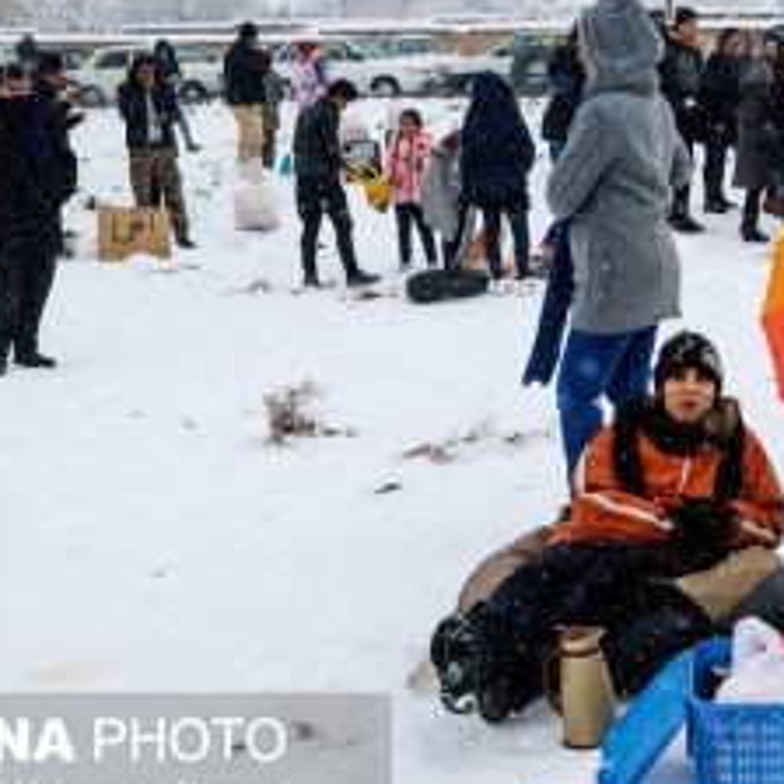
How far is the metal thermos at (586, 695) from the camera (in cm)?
463.7
